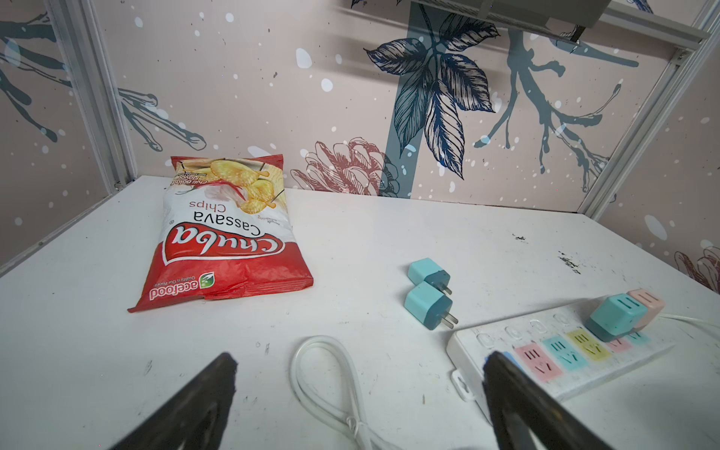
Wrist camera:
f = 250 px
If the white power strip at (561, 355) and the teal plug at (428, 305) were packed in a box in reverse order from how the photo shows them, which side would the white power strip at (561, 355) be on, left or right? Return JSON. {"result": "left"}
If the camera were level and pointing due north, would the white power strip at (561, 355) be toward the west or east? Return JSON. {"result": "east"}
